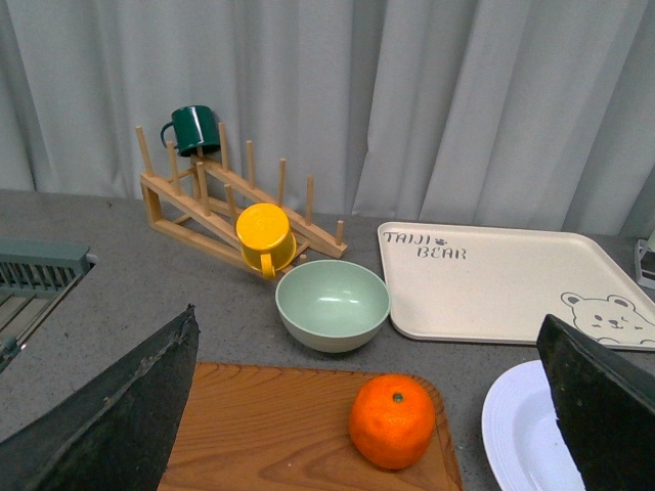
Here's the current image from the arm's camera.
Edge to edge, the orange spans 6.9 centimeters.
